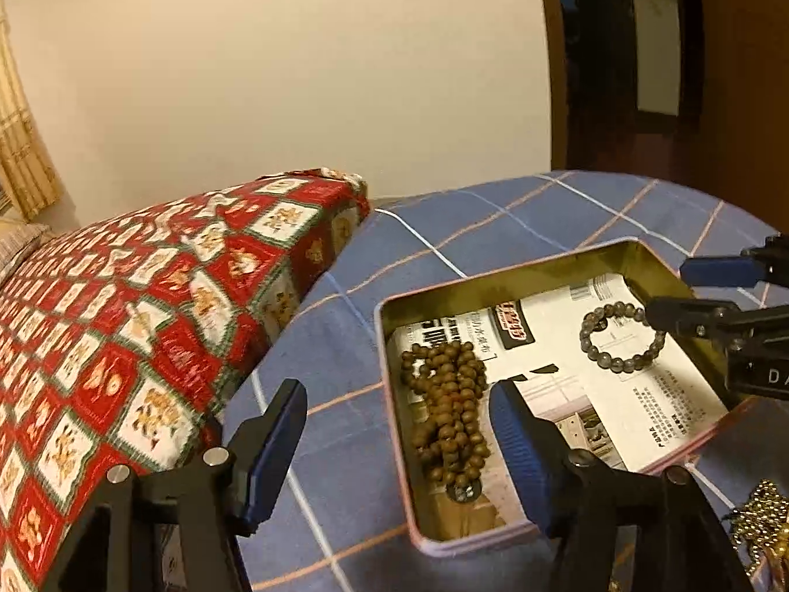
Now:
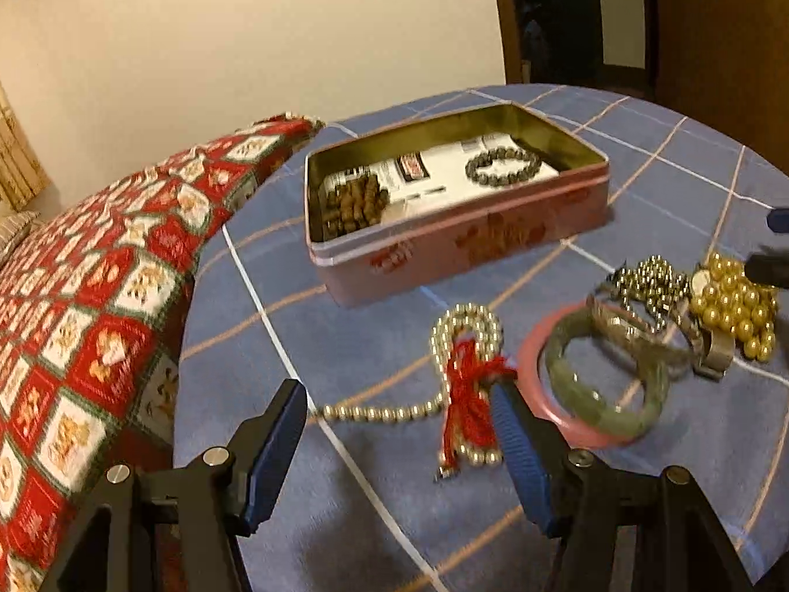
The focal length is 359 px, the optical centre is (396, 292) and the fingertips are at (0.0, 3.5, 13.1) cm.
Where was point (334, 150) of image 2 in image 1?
[418, 296]
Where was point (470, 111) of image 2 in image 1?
[590, 250]
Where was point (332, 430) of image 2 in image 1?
out of view
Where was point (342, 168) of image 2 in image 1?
[420, 318]
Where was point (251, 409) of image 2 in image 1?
out of view
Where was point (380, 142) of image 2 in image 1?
[476, 287]
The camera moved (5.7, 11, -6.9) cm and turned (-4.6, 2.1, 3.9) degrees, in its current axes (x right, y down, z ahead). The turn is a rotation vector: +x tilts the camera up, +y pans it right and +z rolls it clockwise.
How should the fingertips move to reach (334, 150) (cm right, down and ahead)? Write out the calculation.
Match in image 1: (418, 296)
Lens distortion: too large to triangulate
Estimated depth ≈ 29.5 cm
Right of the camera ≈ -5.5 cm
Down from the camera ≈ -12.5 cm
From the fingertips = (right, down, depth) - fingertips = (-5.5, -12.5, 29.5) - (0.0, 3.5, 13.1) = (-5.5, -16.0, 16.4) cm
Would the fingertips close on that exact spot? no
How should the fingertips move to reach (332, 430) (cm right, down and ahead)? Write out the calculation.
Match in image 1: out of view, so can't triangulate
Estimated depth ≈ 15.1 cm
Right of the camera ≈ -2.9 cm
Down from the camera ≈ 6.2 cm
From the fingertips = (right, down, depth) - fingertips = (-2.9, 6.2, 15.1) - (0.0, 3.5, 13.1) = (-2.9, 2.7, 2.0) cm
Would the fingertips close on that exact spot? no
